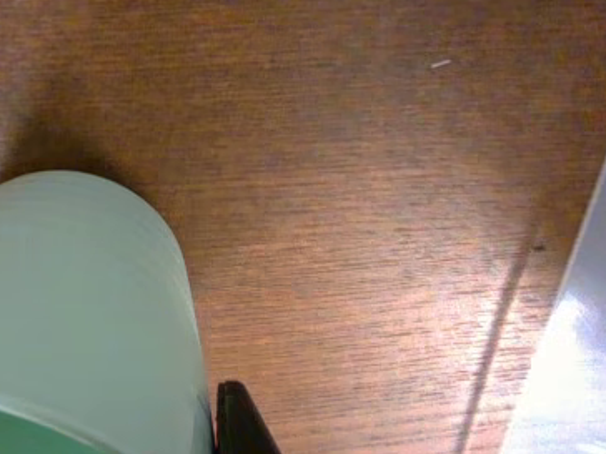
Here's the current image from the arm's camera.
Quick check: how far is the spot at (308, 187) from the spot at (188, 90) (centimeters)?
Answer:
It comes to 3.8 cm.
What's the straight distance from the spot at (32, 152) over to the spot at (322, 30) (centimeters)?
Answer:
Straight line: 7.4 cm.
Tell me how far into the scene the spot at (114, 436) sits, measured from the camera. (in centimeters)
Answer:
That's 5.8 cm.
What's the distance to the spot at (322, 255) from the camera position (centimeters)?
Answer:
About 14.8 cm.
